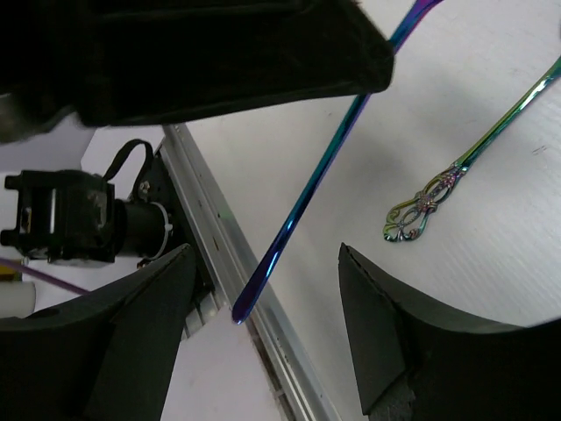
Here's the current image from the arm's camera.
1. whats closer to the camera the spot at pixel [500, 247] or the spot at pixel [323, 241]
the spot at pixel [500, 247]
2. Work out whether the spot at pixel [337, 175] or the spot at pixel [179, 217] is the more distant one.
the spot at pixel [179, 217]
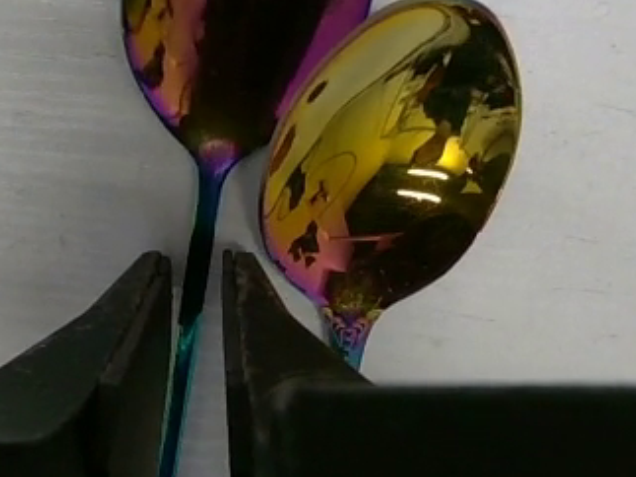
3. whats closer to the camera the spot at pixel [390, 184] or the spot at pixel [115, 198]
the spot at pixel [390, 184]
